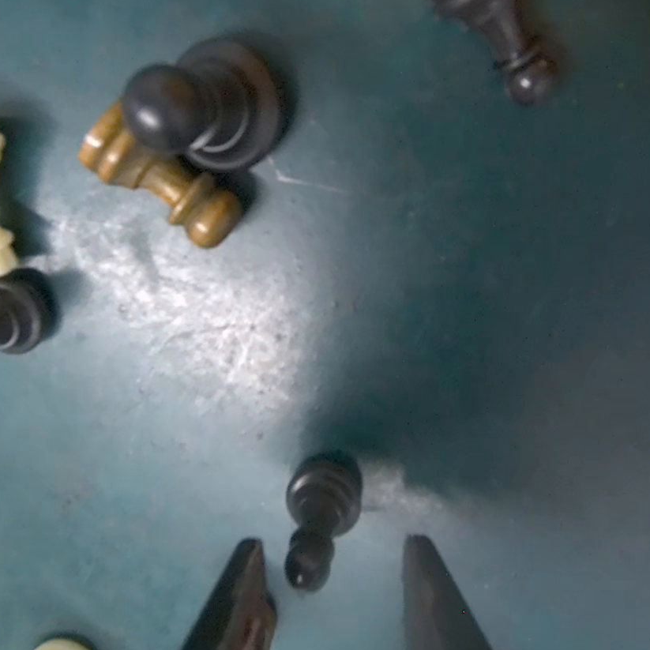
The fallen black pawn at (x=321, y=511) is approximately 13 millimetres in width.
